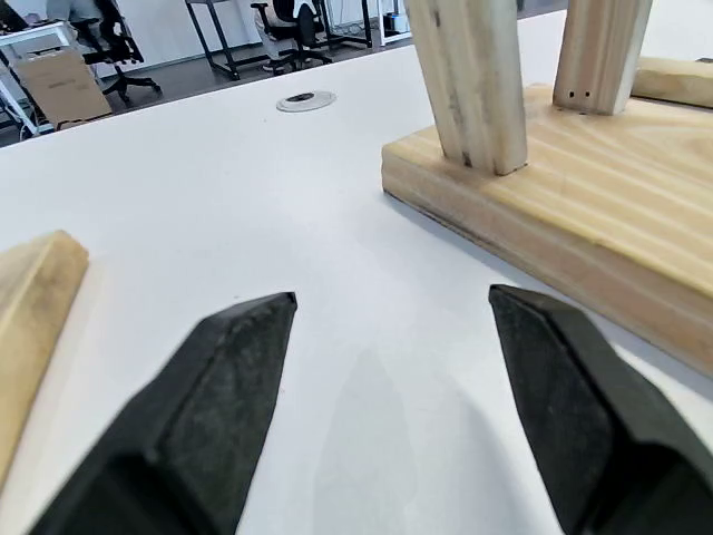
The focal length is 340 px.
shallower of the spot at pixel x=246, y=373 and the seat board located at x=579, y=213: The spot at pixel x=246, y=373
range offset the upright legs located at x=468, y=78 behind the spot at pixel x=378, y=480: 4 cm
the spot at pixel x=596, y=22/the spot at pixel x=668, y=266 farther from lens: The spot at pixel x=596, y=22
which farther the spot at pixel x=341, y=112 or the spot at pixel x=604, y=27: The spot at pixel x=341, y=112
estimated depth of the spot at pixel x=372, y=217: 20 cm
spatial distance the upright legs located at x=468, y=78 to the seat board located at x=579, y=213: 7 cm
